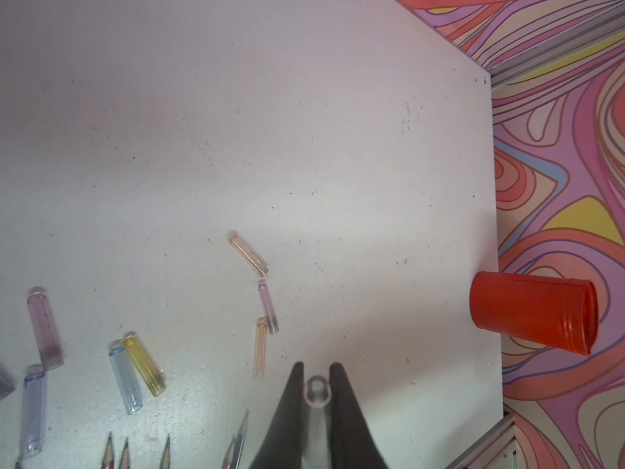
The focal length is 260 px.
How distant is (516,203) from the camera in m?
0.582

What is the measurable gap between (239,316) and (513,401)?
26.15 inches

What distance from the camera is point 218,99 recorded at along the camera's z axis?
251 mm

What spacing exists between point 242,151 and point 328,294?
0.579 feet

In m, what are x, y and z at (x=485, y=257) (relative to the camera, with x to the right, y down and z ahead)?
(0.353, 0.044, 0.530)

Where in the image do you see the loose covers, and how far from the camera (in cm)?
[145, 366], 20.9 cm

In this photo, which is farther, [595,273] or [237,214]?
[595,273]

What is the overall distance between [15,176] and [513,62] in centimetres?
82.4

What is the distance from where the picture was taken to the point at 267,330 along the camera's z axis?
0.881 ft

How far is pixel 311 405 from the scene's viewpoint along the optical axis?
11.63 inches

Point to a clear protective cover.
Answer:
(317, 391)

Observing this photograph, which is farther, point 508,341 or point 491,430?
point 508,341

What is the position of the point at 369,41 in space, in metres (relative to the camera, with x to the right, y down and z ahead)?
(0.081, -0.258, 0.369)

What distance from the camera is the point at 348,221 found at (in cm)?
33.3

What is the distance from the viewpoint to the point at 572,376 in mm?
496

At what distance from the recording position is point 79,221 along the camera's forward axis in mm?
193

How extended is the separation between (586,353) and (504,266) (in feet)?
0.806

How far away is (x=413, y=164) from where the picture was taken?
0.414 metres

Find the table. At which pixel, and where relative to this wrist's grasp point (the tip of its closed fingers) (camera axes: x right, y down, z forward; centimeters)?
[224,122], offset (-8.7, -15.1, 15.7)

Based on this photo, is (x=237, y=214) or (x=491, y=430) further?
(x=491, y=430)
